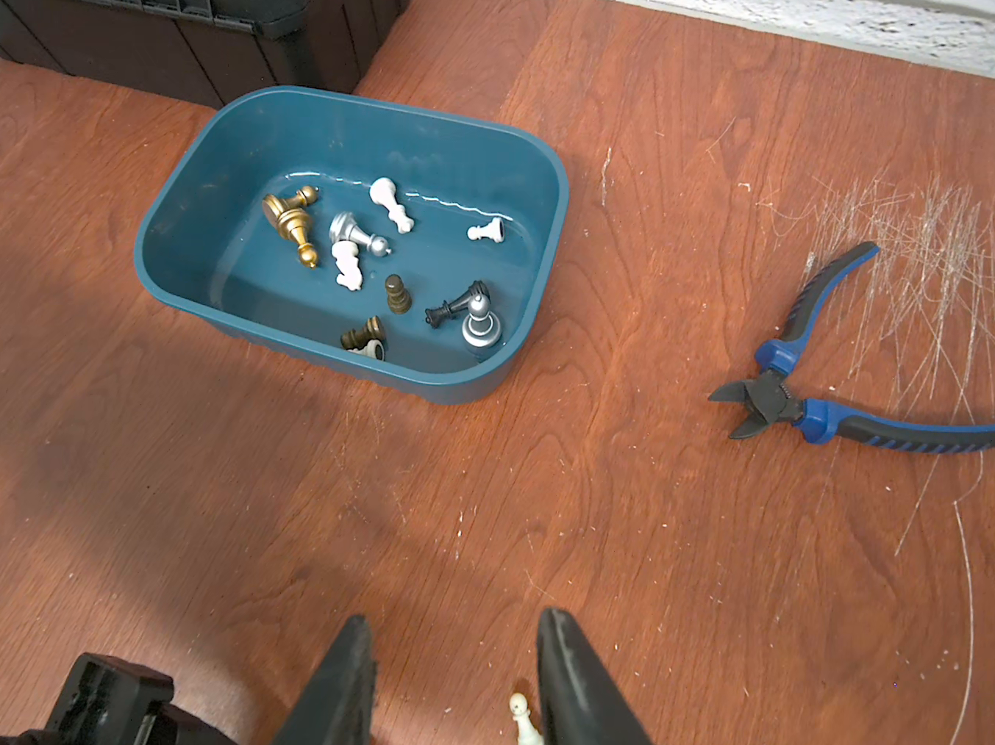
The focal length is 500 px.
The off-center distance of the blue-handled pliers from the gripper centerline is 0.187 meters right.
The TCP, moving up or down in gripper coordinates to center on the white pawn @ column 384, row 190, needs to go 0.033 meters up.
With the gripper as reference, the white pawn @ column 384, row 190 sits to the left.
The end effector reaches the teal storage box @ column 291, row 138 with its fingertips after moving 0.130 meters left, 0.063 meters up and 0.331 meters forward.
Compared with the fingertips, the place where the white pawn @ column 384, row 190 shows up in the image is higher.
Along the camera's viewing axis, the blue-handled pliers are 0.258 meters out.
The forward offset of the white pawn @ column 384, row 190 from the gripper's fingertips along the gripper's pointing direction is 0.306 meters.
